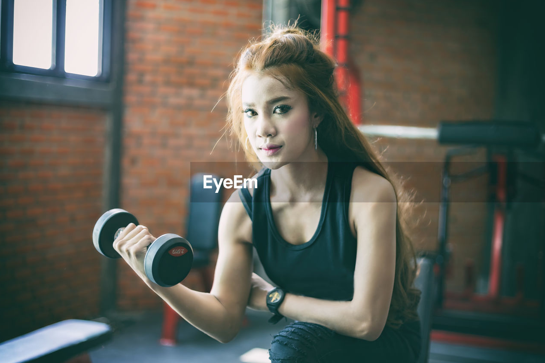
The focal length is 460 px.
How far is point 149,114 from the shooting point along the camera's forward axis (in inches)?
135

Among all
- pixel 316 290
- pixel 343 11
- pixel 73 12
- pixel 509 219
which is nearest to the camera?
pixel 316 290

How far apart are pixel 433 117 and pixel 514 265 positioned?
4.59ft

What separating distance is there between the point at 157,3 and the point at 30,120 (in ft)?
4.16

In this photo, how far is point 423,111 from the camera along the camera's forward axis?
402cm

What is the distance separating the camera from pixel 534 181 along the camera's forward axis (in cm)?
288

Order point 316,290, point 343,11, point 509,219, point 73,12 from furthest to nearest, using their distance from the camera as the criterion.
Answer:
point 509,219
point 73,12
point 343,11
point 316,290

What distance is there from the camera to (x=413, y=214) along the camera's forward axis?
158 inches

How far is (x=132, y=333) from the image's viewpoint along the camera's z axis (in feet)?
10.0

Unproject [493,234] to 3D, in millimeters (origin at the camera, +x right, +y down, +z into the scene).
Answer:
(1893, 453, 3977)

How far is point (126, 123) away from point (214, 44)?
88 centimetres

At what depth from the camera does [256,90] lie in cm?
120

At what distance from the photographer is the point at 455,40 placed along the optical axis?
13.2ft

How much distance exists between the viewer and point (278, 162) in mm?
1227

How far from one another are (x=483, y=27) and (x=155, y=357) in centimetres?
373

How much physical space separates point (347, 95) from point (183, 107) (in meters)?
1.54

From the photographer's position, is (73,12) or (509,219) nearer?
(73,12)

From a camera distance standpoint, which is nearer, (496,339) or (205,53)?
(496,339)

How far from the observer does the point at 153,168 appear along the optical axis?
11.4ft

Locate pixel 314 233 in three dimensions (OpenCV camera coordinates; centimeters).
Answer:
(11, 14, 127)

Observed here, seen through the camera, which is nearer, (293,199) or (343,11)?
(293,199)

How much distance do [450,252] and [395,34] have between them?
74.1 inches

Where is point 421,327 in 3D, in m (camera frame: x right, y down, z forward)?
(0.47, 0.45, 1.44)
